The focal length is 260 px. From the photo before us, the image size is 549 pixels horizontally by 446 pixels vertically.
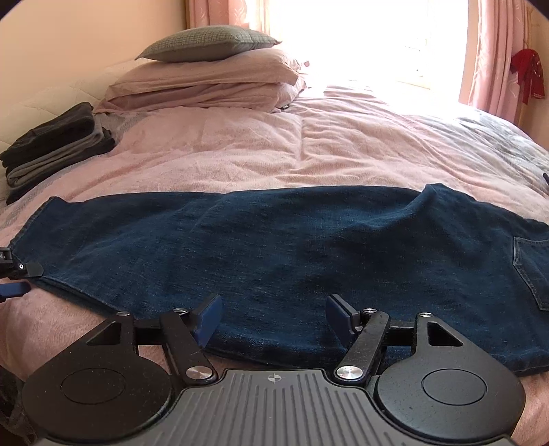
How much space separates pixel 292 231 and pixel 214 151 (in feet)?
0.887

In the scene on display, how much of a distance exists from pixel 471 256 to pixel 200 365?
0.218 meters

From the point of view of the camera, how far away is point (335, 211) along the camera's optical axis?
0.212 meters

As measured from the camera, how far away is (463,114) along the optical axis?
0.762 m

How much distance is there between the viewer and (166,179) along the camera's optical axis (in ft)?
0.949

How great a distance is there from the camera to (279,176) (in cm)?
31.7

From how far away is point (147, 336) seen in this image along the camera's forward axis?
0.262 ft

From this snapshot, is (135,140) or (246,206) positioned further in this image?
(135,140)

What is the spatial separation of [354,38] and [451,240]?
7.941 ft

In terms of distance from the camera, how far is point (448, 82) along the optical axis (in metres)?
1.411

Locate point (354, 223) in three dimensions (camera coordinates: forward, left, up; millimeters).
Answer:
(197, -64, 10)

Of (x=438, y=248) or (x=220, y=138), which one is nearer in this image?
(x=438, y=248)

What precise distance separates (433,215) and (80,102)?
3.992 feet

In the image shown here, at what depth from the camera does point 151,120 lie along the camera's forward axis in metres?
0.575

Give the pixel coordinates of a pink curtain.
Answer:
(490,55)

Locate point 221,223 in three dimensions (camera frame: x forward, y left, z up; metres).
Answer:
(0.203, 0.044, 0.010)

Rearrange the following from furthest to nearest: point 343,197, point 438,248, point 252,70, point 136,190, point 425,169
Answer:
point 252,70 → point 425,169 → point 136,190 → point 343,197 → point 438,248

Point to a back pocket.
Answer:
(531,274)

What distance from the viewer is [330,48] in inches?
69.14
